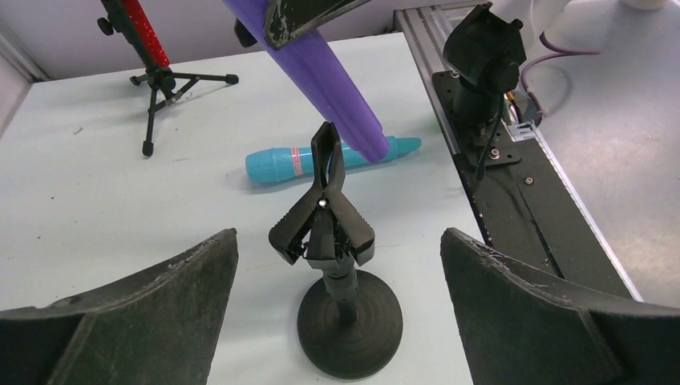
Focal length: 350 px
The teal microphone @ column 275, row 164 is located 31.1 cm from the end effector's fingertips.
Counting only the direction the gripper points, the clip stand @ column 350, row 321 is ahead of the jaw tips by 4.4 cm.
Horizontally, the clip stand @ column 350, row 321 is offset from the gripper to the right.
